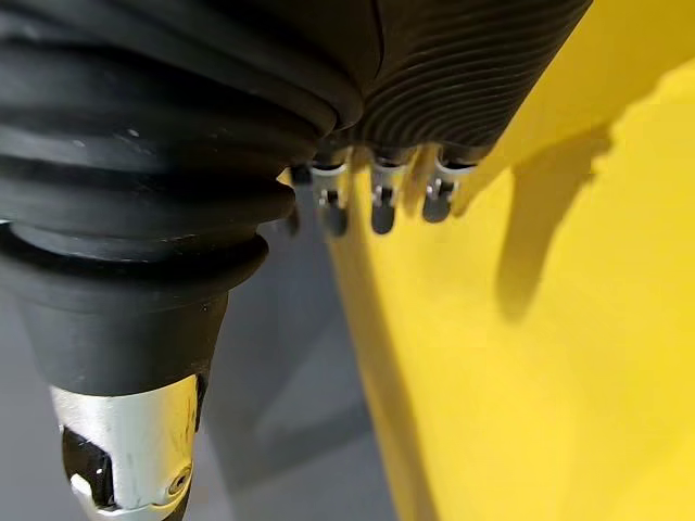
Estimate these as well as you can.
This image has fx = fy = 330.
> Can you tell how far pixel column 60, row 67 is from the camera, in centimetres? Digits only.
3.5
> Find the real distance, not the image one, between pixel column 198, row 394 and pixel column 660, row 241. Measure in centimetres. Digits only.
13.9
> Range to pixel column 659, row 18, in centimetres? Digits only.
8.7
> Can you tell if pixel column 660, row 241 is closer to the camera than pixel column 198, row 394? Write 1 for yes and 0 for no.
0
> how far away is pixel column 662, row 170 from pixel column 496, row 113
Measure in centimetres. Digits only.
5.6
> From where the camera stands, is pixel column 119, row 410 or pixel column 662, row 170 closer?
pixel column 119, row 410
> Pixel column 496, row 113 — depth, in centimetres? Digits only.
8.7
